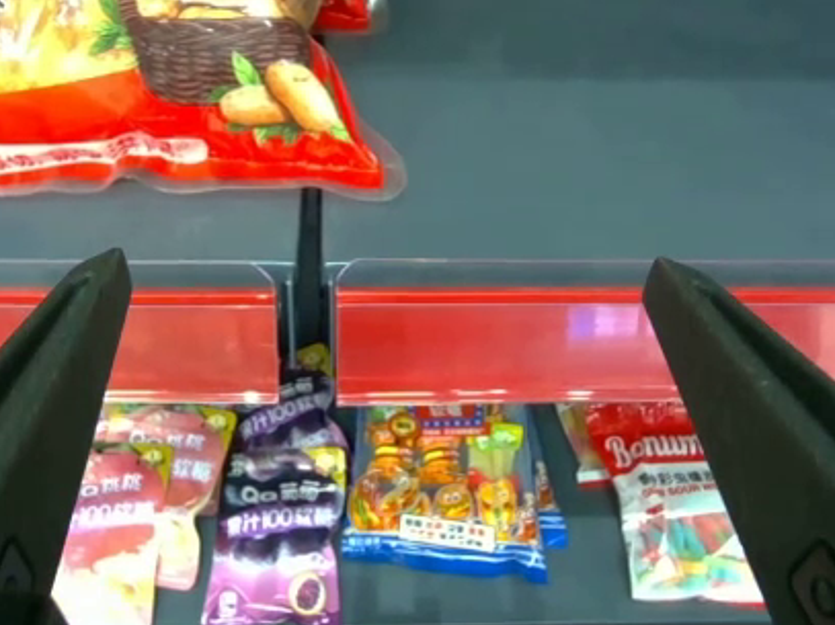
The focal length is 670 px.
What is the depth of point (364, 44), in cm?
33.0
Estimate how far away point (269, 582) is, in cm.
53.5
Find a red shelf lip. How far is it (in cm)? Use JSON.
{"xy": [440, 345], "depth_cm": 22.1}
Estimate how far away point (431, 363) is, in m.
0.225
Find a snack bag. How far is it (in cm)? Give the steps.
Pixel: (446, 498)
Opposite edges: (355, 475), (537, 495)
Span in the image = √((537 - 355)² + (495 - 475)²) = 183 px
True span ≈ 15.6 cm
Distance from the camera = focal length × true span / span in the image = 670 × 15.6 / 183 = 57.1 cm
